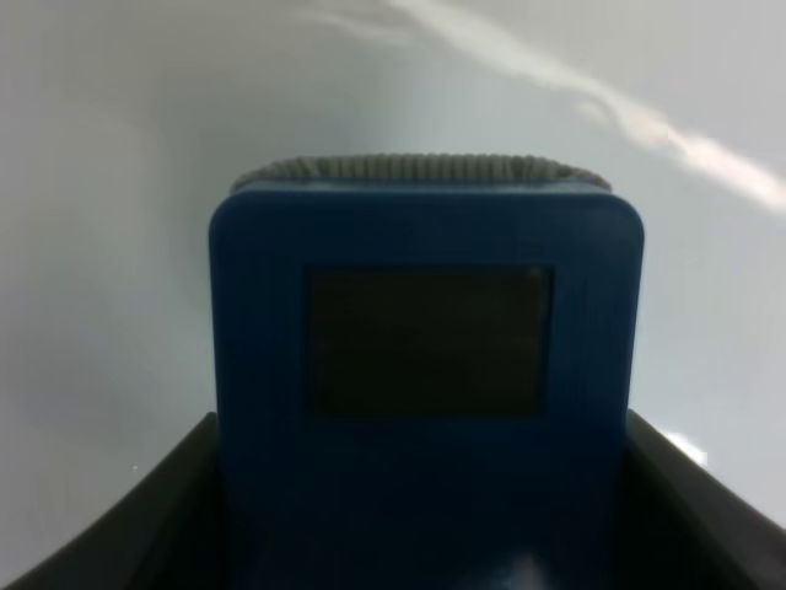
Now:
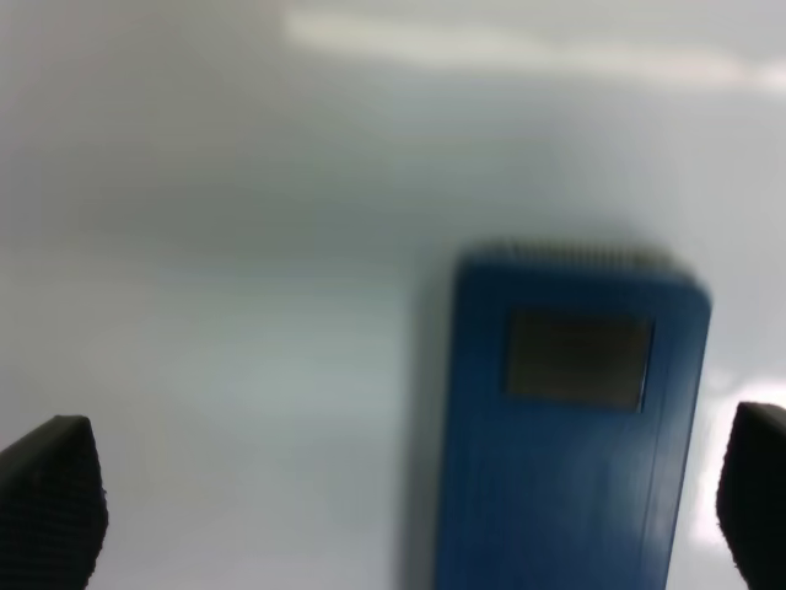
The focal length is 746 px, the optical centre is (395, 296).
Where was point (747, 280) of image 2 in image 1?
out of view
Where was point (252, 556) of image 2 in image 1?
out of view
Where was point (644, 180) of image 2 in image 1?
out of view
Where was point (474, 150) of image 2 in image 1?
out of view
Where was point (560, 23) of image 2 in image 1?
out of view
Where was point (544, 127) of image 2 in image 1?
out of view
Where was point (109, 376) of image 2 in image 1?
out of view
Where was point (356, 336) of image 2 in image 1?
out of view
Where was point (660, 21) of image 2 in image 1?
out of view
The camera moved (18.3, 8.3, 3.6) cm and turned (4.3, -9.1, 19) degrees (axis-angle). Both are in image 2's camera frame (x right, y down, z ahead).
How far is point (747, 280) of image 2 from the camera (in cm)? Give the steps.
Same point in image 1: out of view, so can't triangulate
Estimated depth ≈ 18.9 cm
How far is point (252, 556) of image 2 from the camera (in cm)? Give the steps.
Same point in image 1: out of view, so can't triangulate
Estimated depth ≈ 21.0 cm
